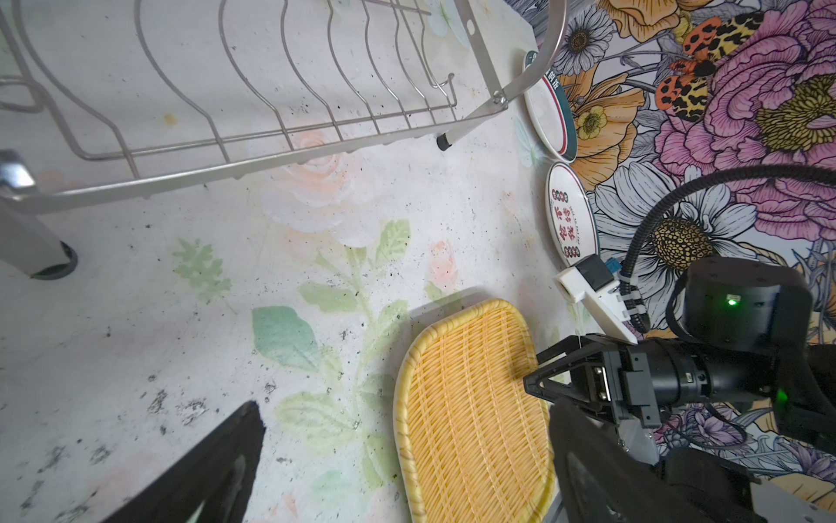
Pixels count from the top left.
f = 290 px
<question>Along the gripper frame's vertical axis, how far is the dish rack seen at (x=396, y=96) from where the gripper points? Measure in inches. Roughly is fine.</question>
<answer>3 up</answer>
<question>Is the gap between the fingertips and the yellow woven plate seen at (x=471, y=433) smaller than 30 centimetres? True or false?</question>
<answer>True</answer>
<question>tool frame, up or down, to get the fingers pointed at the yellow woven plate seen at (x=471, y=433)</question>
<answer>down</answer>
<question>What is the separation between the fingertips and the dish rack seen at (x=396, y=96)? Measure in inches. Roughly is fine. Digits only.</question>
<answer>11</answer>
